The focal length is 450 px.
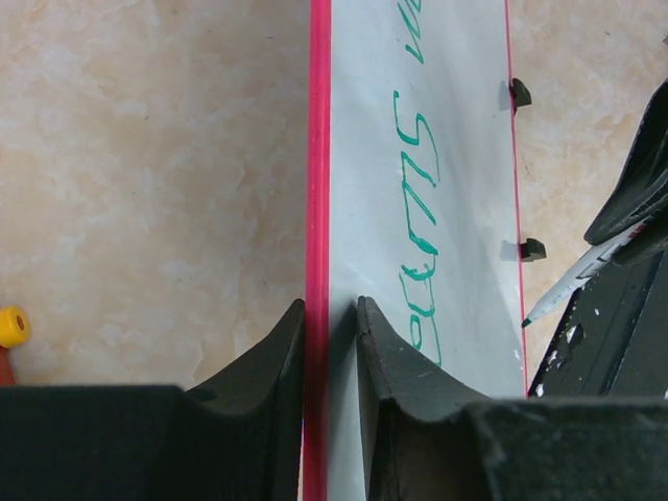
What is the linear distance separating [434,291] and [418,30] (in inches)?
5.14

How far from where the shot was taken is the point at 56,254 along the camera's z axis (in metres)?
0.33

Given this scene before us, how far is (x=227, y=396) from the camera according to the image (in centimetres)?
7.3

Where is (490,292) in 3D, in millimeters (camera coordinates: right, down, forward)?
(103, 28, 297)

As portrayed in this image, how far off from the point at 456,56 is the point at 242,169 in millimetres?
185

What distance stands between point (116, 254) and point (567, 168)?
0.42 m

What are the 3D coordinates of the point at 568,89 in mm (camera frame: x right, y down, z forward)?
(240, -165, 458)

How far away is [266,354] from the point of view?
0.10 m

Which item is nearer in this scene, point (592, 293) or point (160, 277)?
point (160, 277)

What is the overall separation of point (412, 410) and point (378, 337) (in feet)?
0.15

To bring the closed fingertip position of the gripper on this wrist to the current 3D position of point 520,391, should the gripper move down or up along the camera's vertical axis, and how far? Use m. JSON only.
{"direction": "down", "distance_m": 0.090}

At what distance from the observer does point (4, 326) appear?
29.5 centimetres

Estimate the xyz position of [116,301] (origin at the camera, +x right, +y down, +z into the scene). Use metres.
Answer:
(-0.163, 0.038, 0.335)

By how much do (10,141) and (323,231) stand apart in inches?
12.86

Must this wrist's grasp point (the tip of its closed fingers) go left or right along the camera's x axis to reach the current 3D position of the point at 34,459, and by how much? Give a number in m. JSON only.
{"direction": "left", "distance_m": 0.021}

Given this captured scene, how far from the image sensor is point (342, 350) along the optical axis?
0.438ft

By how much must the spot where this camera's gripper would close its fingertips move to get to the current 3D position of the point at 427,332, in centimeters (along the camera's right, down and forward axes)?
(4.0, 1.6, 4.5)

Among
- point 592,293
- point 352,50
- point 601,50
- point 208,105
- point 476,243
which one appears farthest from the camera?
point 601,50

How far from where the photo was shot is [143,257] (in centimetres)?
34.5

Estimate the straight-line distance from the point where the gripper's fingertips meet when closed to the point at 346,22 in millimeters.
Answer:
99

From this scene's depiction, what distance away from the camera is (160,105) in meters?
0.37

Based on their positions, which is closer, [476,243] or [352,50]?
[352,50]

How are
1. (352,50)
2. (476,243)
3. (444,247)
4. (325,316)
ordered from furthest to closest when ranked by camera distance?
(476,243)
(444,247)
(352,50)
(325,316)

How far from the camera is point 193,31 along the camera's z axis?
0.38 meters

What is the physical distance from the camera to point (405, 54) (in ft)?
0.68

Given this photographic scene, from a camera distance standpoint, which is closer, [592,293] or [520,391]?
[520,391]

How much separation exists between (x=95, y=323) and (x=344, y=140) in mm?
270
